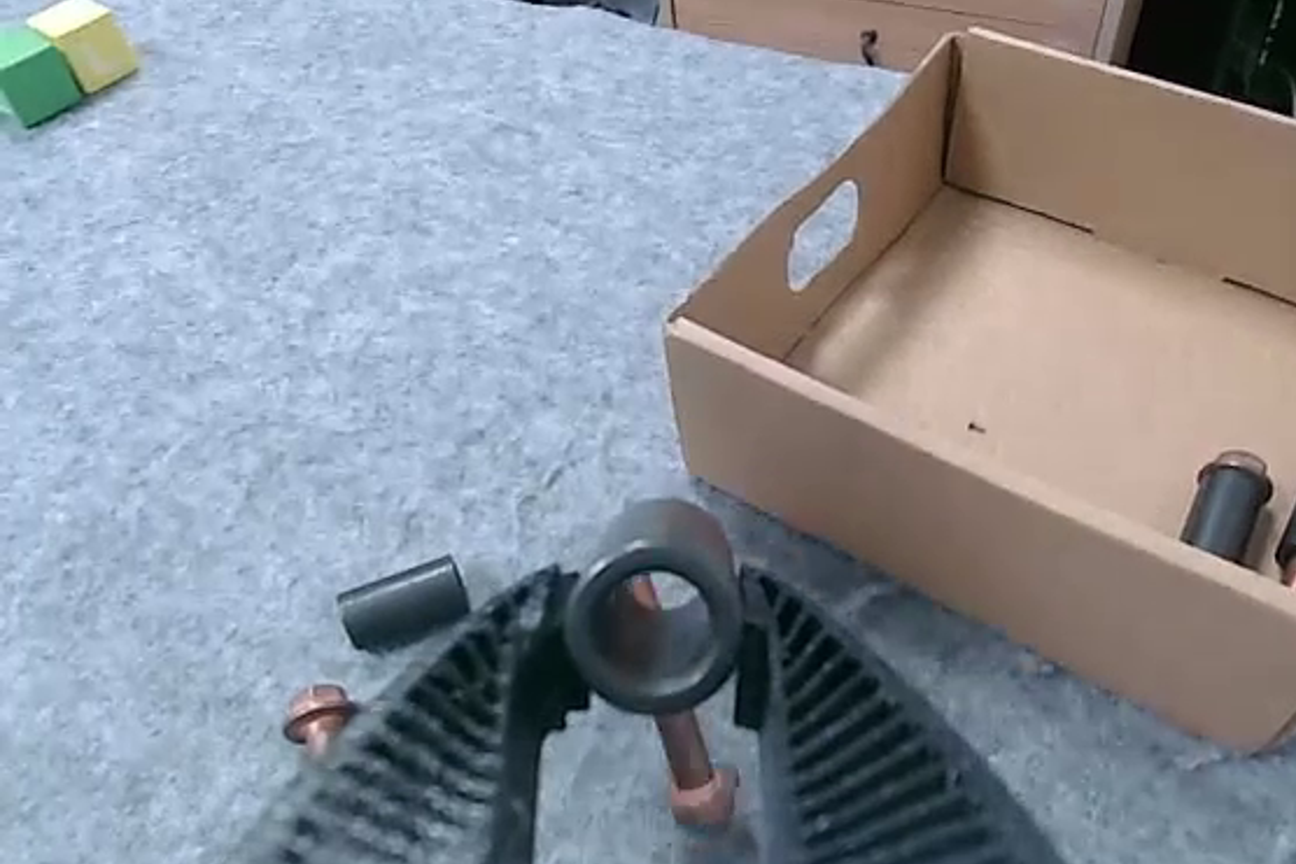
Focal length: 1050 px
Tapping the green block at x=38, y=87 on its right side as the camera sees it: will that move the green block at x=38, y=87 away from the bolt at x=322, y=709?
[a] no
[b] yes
b
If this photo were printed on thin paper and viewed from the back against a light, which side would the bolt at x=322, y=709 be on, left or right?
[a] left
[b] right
b
